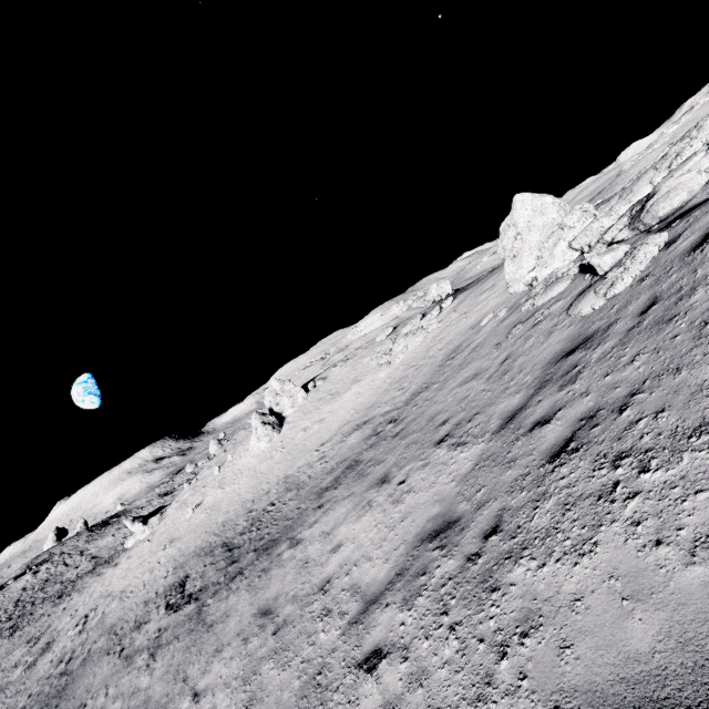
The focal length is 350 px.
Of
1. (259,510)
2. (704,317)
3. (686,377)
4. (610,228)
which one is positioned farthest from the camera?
(259,510)

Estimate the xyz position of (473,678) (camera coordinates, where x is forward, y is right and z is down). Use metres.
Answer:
(3.33, 1.12, 3.04)

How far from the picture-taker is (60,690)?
14.7 metres

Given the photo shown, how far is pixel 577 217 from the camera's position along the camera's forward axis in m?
11.9

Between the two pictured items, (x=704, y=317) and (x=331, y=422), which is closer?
(x=704, y=317)

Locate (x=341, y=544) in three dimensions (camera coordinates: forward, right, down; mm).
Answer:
(8727, -314, 4677)

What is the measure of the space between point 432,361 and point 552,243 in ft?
23.8

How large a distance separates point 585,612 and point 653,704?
73 cm

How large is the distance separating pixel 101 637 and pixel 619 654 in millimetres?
23525

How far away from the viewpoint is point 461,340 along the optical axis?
16125 mm

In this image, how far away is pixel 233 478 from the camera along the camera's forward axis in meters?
26.4

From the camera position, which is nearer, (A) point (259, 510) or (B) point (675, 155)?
(B) point (675, 155)

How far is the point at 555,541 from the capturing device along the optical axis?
3.67 metres

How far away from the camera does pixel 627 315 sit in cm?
593

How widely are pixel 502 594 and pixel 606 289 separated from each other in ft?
19.9

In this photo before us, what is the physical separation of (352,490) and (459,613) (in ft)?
24.8

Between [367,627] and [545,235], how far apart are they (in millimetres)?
14248

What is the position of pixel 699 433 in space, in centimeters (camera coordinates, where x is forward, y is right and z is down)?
(319, 311, 71)

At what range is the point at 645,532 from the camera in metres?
2.97

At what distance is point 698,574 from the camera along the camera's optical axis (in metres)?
2.46

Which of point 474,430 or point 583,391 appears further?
point 474,430

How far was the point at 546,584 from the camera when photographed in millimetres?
3395

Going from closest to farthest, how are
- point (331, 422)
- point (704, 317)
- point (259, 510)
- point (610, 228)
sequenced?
point (704, 317), point (610, 228), point (259, 510), point (331, 422)
